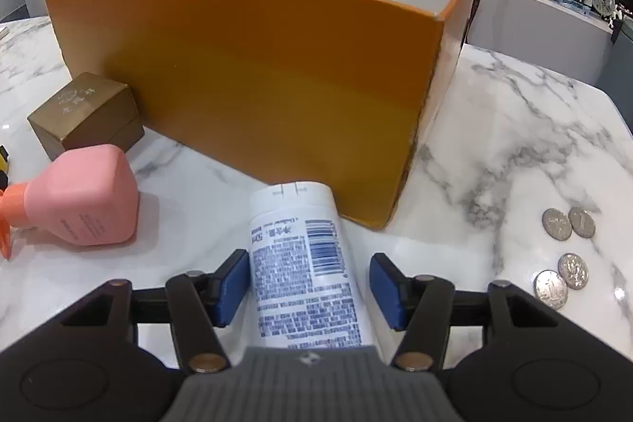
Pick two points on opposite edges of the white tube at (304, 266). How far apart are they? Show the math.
Physical span ~ 3.8 cm
Edges: (251, 272), (349, 262)
Apparent span = sqrt((349 - 251)**2 + (272 - 262)**2) = 99 px
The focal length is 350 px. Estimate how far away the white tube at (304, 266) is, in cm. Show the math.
Depth = focal length * physical span / apparent span = 350 * 3.8 / 99 = 13.4 cm
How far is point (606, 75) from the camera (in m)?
0.869
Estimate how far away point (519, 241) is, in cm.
17.6
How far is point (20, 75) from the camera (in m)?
0.297
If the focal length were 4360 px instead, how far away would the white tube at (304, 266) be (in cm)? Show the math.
Depth = focal length * physical span / apparent span = 4360 * 3.8 / 99 = 167.4 cm
